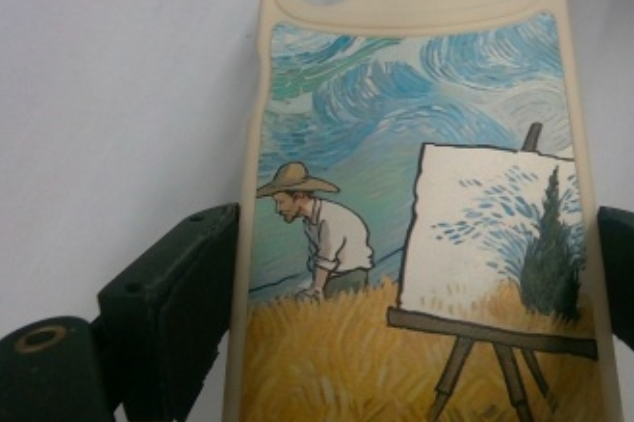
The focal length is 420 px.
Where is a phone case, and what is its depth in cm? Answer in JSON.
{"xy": [421, 318], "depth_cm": 7.6}
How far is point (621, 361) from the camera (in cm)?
13.2
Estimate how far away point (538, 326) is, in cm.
7.6
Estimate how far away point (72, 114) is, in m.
0.16
